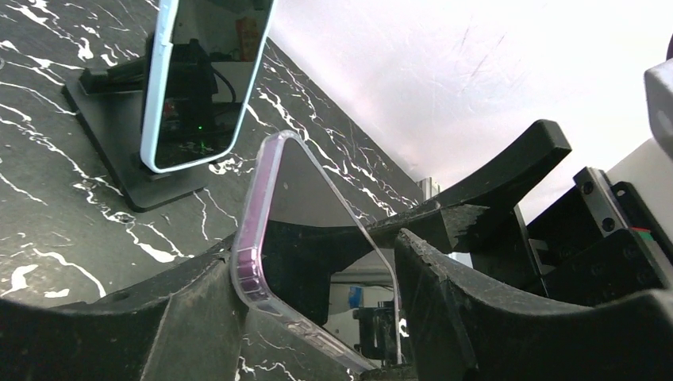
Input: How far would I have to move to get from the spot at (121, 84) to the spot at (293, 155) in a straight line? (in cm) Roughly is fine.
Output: About 21 centimetres
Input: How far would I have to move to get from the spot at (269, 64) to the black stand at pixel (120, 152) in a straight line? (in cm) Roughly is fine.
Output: About 25 centimetres
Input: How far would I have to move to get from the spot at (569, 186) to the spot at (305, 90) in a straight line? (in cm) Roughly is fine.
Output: About 51 centimetres
